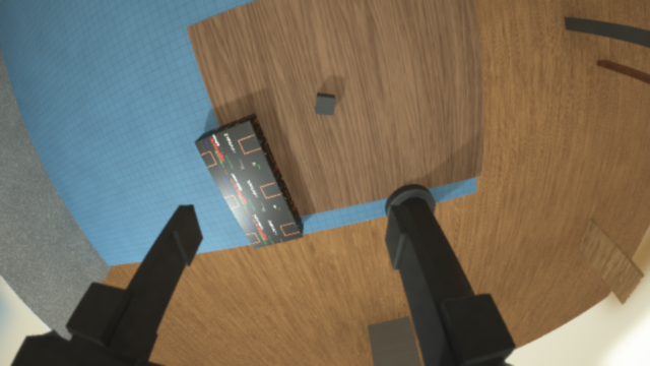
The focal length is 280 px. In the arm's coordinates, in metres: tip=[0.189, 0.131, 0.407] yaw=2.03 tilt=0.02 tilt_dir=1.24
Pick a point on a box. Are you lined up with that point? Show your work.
Box: pixel (251, 181)
Where the gripper would land: (308, 83)
Error right in the picture ≈ -0.086 m
Error up in the picture ≈ -0.136 m
Picture right, in the arm's axes = (cos(yaw), sin(yaw)) = (cos(2.03), sin(2.03)) = (-0.443, 0.896)
Picture up, in the arm's axes = (-sin(yaw), cos(yaw)) = (-0.896, -0.443)
Move = error right × picture right + error up × picture up = -0.086 × (-0.443, 0.896) + (-0.136) × (-0.896, -0.443) = (0.160, -0.017) m
Target = tip + move = (0.189, 0.131) + (0.160, -0.017) = (0.349, 0.114) m
Distance to move = √(0.160² + (-0.017)²) = 0.161 m
Lined up (within 0.02 m)? 0.161 ≥ 0.02, so no
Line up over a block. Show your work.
Block: pixel (325, 104)
Where the gripper would land: (308, 83)
Error right in the picture ≈ 0.024 m
Error up in the picture ≈ -0.024 m
Picture right, in the arm's axes = (cos(yaw), sin(yaw)) = (cos(2.03), sin(2.03)) = (-0.443, 0.896)
Picture up, in the arm's axes = (-sin(yaw), cos(yaw)) = (-0.896, -0.443)
Move = error right × picture right + error up × picture up = 0.024 × (-0.443, 0.896) + (-0.024) × (-0.896, -0.443) = (0.011, 0.032) m
Target = tip + move = (0.189, 0.131) + (0.011, 0.032) = (0.200, 0.163) m
Distance to move = √(0.011² + 0.032²) = 0.034 m
Already lined up (within 0.02 m)? 0.034 ≥ 0.02, so no
